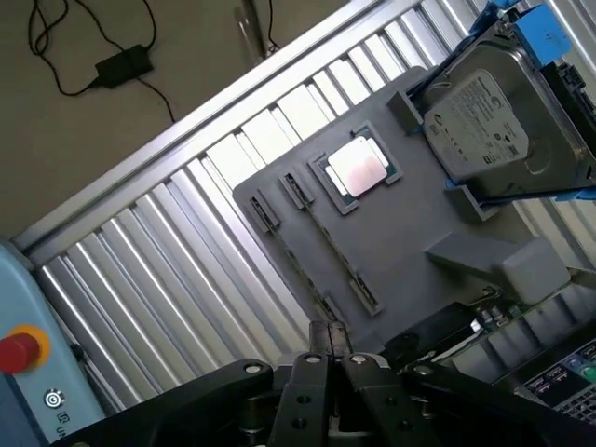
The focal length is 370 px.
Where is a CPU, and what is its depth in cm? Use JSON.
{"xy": [358, 168], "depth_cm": 31.5}
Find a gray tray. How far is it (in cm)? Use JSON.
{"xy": [420, 224], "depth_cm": 32.9}
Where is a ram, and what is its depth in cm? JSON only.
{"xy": [333, 247], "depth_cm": 32.8}
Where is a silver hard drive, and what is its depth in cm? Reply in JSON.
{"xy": [480, 121], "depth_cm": 23.8}
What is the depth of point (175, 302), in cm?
34.3
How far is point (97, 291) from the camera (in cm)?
34.3
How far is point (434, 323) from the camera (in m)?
0.288
